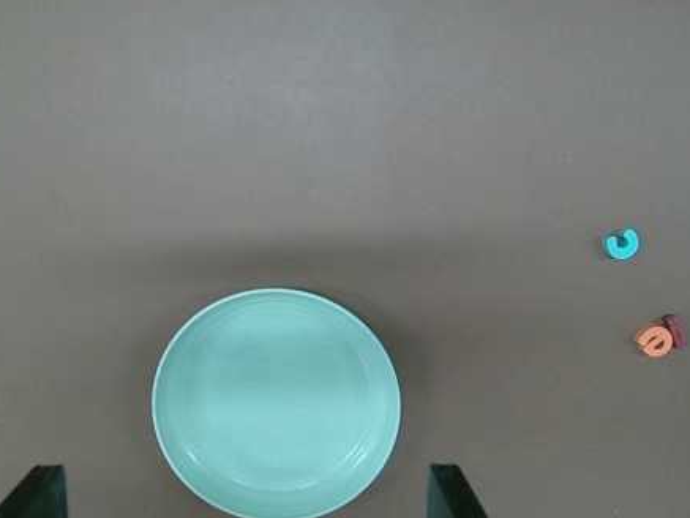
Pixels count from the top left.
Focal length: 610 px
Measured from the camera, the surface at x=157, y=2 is 45 cm away.
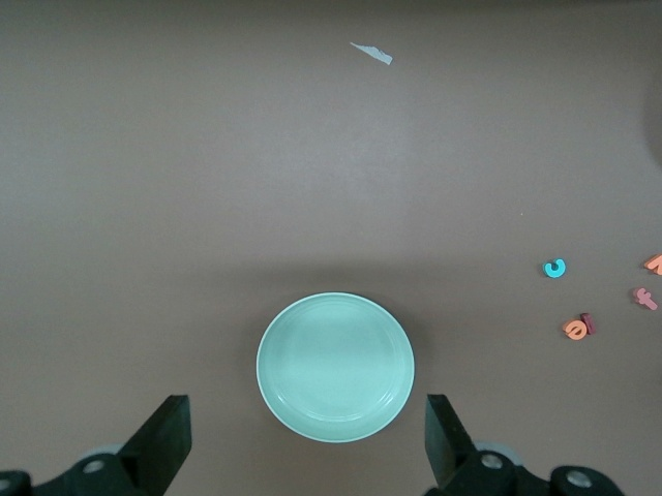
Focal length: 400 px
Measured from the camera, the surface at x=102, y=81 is 49 cm away.
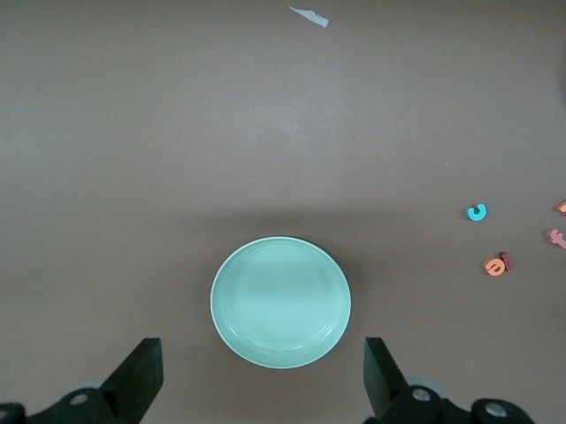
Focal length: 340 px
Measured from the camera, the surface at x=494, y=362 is 51 cm away.
